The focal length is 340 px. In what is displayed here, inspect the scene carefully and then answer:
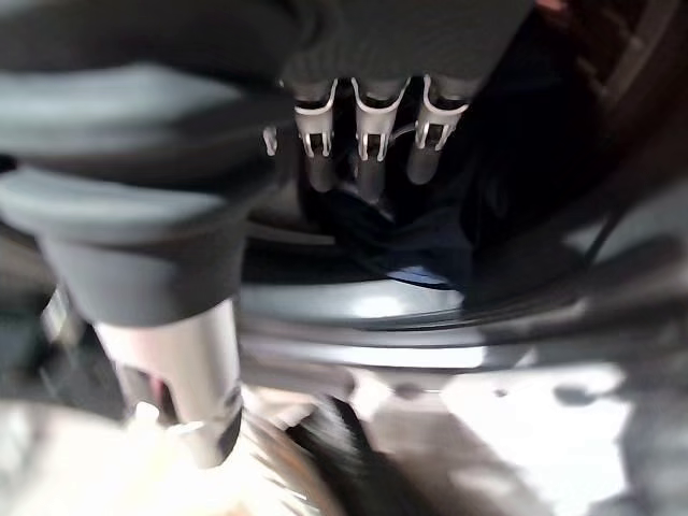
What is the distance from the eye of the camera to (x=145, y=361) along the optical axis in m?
0.072

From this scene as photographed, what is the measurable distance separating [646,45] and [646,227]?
0.262 ft

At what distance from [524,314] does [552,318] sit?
15 millimetres

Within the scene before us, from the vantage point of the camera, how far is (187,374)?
77 mm

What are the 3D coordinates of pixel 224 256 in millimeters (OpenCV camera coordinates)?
(-22, -4, 72)

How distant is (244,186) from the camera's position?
2.57 inches

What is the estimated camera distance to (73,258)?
6.0cm

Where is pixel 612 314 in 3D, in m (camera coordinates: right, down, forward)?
(0.155, 0.022, 0.185)

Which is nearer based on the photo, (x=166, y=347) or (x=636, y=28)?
(x=166, y=347)

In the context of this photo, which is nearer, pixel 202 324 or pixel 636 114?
pixel 202 324

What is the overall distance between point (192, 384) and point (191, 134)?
55 mm

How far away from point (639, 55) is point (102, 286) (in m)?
0.214

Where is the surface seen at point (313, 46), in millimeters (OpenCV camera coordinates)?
(-3, -43, 64)

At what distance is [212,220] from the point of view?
0.062 metres

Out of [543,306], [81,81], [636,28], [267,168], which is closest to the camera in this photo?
[81,81]

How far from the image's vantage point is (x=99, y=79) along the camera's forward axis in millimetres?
48

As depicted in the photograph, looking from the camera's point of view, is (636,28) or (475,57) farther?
(636,28)

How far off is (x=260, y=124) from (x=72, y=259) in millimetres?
41

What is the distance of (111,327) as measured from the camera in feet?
0.223

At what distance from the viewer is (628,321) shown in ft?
0.603

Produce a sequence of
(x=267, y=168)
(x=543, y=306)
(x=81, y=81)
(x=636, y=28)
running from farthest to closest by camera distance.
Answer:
(x=543, y=306) → (x=636, y=28) → (x=267, y=168) → (x=81, y=81)

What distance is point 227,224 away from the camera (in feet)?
0.223

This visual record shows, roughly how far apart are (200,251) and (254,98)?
0.096 ft
